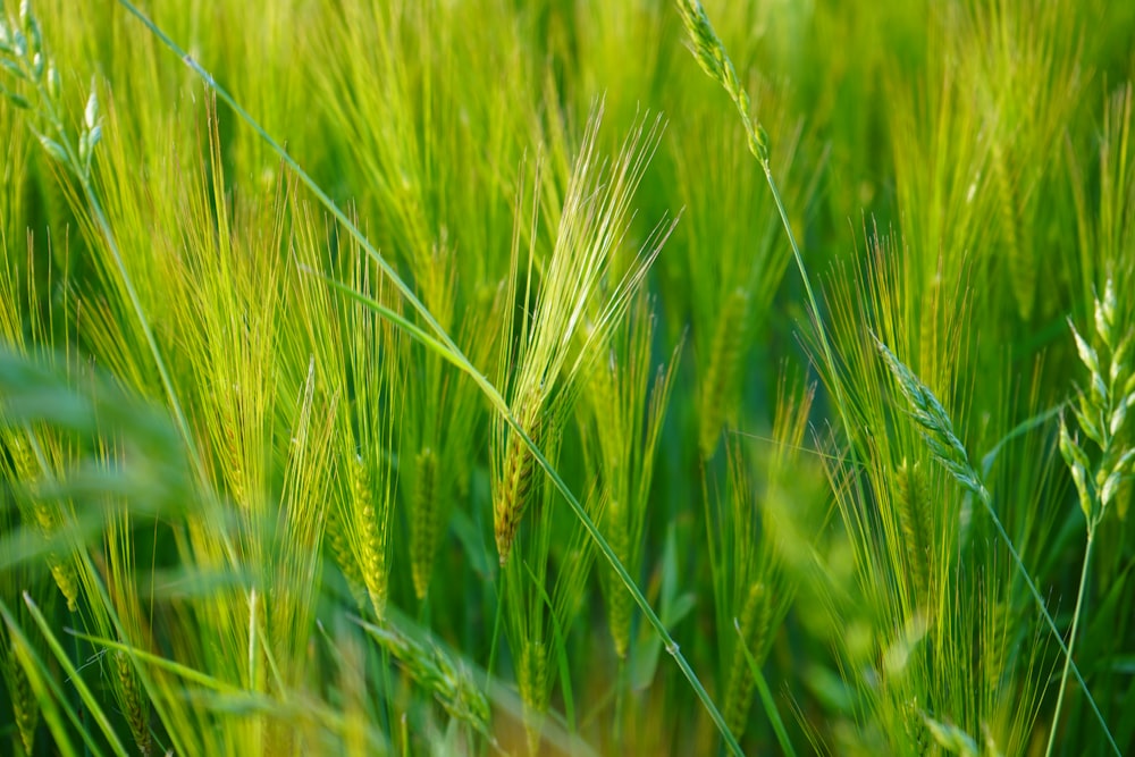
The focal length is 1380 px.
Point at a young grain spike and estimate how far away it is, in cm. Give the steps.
Position in the image: (515, 474)
Endpoints: (502, 563), (534, 388)
Size in the image = √((534 − 502)² + (563 − 388)²) = 178 px
Actual size ≈ 6.5 cm
Distance from the camera = focal length × actual size ÷ size in the image = 1380 × 6.5 ÷ 178 = 50.4 cm
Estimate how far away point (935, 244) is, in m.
0.618
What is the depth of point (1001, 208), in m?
0.672
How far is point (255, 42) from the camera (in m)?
0.692
